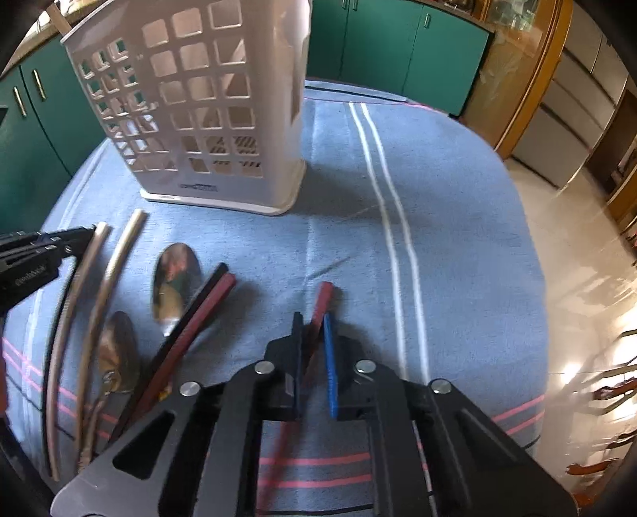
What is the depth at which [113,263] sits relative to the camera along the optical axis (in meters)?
0.132

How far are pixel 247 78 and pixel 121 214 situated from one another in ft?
0.530

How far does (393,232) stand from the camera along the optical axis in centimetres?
16.0

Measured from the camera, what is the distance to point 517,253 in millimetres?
159

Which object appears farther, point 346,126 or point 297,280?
point 346,126

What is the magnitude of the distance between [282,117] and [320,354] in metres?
0.121

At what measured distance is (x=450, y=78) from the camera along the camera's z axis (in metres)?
1.051

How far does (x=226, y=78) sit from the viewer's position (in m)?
0.081

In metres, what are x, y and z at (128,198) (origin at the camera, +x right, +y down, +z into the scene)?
(-0.164, -0.053, 0.166)

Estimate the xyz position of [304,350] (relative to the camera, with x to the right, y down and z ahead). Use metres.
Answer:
(-0.005, 0.048, 0.120)

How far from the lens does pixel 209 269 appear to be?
0.141 meters

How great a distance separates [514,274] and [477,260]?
4.2cm

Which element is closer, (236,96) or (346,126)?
(236,96)

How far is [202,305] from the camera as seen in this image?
0.118 m

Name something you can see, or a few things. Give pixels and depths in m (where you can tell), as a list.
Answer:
- wooden-framed glass cabinet (518, 68)
- red chopstick (321, 298): 0.134 m
- shiny pale tiled floor (573, 247)

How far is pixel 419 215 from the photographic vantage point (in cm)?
16.8

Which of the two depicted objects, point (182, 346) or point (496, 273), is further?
point (496, 273)

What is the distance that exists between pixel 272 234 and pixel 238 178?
0.041 metres
